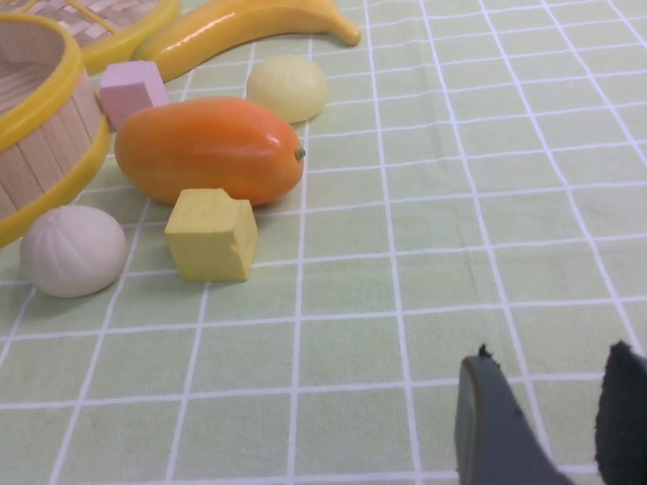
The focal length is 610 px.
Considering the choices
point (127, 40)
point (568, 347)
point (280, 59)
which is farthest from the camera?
point (127, 40)

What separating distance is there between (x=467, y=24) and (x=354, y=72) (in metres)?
0.104

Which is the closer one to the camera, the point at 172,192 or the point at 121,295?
the point at 121,295

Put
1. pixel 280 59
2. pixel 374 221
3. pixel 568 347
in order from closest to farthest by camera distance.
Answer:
pixel 568 347, pixel 374 221, pixel 280 59

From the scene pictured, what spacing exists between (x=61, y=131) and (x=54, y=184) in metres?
0.032

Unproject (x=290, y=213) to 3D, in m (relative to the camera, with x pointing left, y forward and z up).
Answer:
(0.019, 0.346, 0.017)

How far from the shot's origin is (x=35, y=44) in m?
0.455

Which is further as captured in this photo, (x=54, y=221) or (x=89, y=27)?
(x=89, y=27)

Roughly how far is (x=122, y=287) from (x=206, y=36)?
0.824 ft

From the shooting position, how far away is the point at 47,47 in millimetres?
447

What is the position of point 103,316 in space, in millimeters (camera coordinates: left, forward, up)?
(111, 306, -37)

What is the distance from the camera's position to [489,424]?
0.295 feet

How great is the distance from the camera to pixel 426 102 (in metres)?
0.412

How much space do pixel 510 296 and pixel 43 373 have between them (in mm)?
220

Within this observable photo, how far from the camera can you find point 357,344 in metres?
0.273

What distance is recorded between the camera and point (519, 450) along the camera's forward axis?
0.085 meters

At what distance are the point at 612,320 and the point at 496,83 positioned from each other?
0.682ft

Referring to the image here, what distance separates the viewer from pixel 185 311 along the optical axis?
0.302 meters

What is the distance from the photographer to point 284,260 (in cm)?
31.8

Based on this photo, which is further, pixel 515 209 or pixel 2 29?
pixel 2 29

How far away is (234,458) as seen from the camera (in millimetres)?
240

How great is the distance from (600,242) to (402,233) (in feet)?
0.310

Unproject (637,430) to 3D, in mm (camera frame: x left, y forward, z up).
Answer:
(-48, 94, -29)
